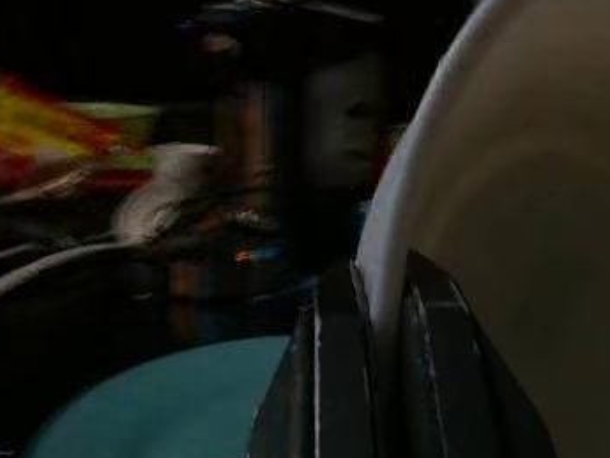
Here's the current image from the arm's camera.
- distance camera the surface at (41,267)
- Roughly 623 mm.
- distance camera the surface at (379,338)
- Roughly 87 mm.
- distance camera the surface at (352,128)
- Roughly 669 mm.
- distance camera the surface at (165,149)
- Roughly 916 mm.
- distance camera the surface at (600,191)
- Roughly 144 mm.
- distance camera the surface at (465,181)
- Roughly 127 mm.
